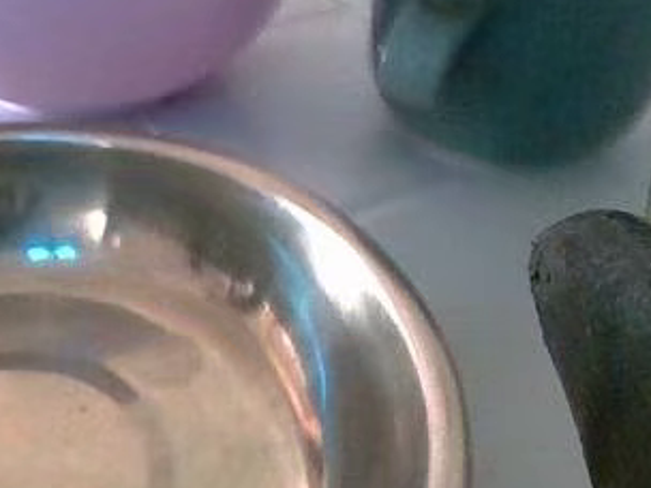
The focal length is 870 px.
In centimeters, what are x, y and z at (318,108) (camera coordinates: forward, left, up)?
(25.5, 0.3, 4.0)

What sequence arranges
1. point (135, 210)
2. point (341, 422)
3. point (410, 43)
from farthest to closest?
point (410, 43) → point (135, 210) → point (341, 422)

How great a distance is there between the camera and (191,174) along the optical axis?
0.181 metres

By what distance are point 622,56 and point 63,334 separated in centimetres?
14.2

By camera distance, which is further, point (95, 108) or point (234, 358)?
point (95, 108)

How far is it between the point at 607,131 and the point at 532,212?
0.029 m

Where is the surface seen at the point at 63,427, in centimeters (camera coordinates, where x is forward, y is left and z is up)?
(15.4, 4.7, -3.3)

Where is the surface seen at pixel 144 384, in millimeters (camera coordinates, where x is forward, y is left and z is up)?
(164, 34, -27)

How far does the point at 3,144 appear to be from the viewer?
0.178 metres

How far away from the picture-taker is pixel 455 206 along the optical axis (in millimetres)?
222

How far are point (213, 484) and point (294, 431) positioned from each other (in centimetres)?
1.8

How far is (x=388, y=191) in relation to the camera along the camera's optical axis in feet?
0.739

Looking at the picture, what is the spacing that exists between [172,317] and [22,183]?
43 millimetres

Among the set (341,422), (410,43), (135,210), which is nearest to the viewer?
(341,422)

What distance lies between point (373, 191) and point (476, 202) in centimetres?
2.5

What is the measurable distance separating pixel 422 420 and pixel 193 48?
0.403ft

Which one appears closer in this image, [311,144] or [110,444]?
[110,444]

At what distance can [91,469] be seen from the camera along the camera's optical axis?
5.84 inches

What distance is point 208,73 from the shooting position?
0.238m

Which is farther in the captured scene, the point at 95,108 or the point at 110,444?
the point at 95,108

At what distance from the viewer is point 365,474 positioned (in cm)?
14.2

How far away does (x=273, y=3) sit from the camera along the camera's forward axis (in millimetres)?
232

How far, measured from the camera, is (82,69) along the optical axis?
0.210 m
